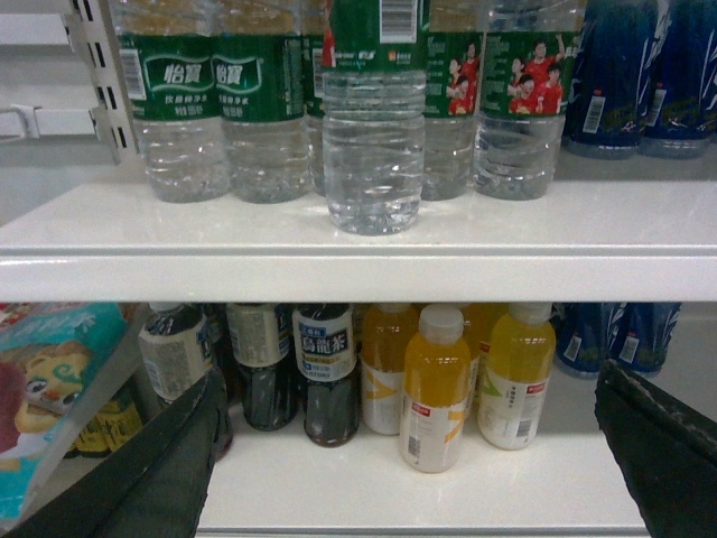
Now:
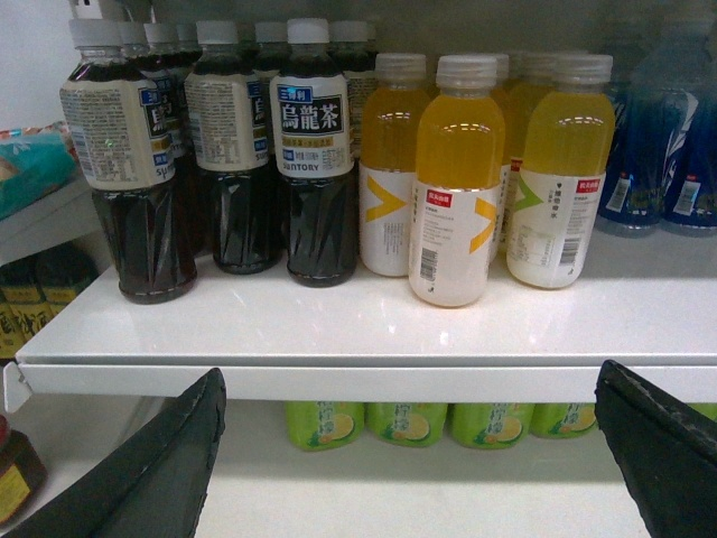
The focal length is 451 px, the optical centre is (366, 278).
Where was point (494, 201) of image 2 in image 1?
[463, 407]
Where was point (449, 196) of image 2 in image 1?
[428, 410]
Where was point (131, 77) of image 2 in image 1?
[191, 324]
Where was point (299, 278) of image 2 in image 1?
[314, 440]
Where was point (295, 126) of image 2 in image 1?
[312, 350]
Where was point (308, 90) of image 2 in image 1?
[322, 330]
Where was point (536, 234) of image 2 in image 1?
[497, 415]
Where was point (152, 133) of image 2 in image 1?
[205, 357]
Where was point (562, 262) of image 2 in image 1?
[518, 435]
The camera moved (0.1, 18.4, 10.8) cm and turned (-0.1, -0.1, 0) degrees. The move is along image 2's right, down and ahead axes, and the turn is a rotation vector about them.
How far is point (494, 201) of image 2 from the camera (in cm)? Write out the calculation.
Same point in image 1: (463, 407)
Lens distortion: small
With the camera's turn undone = (463, 407) rotated by (0.1, 0.1, 0) degrees = (464, 406)
Shift in y = 406 - 201 = 205 px
Pixels from centre = 406 - 278 = 128 px
Depth = (focal length × move down - pixels from centre × move ahead) / shift = (451 × 18.4 - 128 × 10.8) / 205 = (8298.4 - 1382.4) / 205 = 6916 / 205 = 33.7 cm
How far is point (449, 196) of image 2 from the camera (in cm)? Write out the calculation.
Same point in image 1: (428, 410)
Lens distortion: small
With the camera's turn undone = (428, 410) rotated by (0.1, 0.1, 0) degrees = (429, 409)
Shift in y = 409 - 196 = 213 px
Pixels from centre = 409 - 278 = 131 px
Depth = (focal length × move down - pixels from centre × move ahead) / shift = (451 × 18.4 - 131 × 10.8) / 213 = (8298.4 - 1414.8) / 213 = 6883.6 / 213 = 32.3 cm
